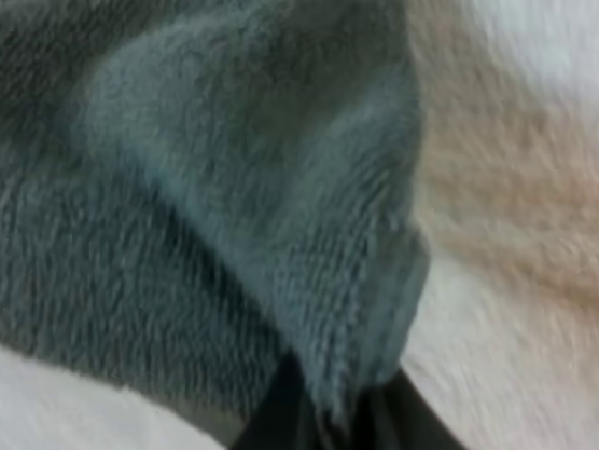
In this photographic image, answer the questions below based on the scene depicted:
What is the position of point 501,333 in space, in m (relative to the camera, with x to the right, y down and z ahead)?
(0.068, 0.037, 0.220)

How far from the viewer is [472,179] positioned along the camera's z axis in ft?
0.63

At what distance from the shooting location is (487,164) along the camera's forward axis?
0.621 ft

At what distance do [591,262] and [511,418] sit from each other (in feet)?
0.21

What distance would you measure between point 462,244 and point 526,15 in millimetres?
89

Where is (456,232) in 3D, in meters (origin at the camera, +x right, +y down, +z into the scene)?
(0.051, 0.002, 0.213)

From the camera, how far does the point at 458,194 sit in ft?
0.64

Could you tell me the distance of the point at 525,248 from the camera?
209 mm

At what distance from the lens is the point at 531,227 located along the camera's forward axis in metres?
0.20

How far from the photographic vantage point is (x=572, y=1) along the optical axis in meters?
0.23

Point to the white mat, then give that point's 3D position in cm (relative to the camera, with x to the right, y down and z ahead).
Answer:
[533,178], at (7.1, -1.4, 20.0)

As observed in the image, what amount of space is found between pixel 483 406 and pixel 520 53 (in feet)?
0.42

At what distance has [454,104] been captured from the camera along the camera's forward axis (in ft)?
0.63

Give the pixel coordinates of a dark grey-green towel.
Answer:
[167, 178]

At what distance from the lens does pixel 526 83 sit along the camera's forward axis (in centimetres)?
22.3

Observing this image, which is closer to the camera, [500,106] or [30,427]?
[500,106]

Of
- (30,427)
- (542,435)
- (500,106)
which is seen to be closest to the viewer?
(500,106)

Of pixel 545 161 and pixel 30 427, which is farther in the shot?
pixel 30 427

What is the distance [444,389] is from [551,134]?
98 mm
